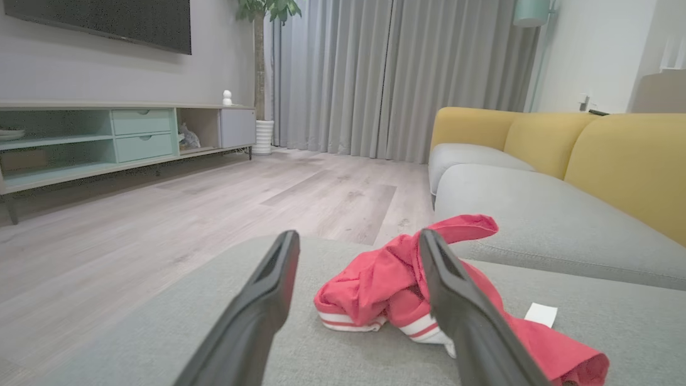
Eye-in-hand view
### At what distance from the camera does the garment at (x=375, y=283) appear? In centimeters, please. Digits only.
26.6

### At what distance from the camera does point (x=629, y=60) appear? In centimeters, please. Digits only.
157.1

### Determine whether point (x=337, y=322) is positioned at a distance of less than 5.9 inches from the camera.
no

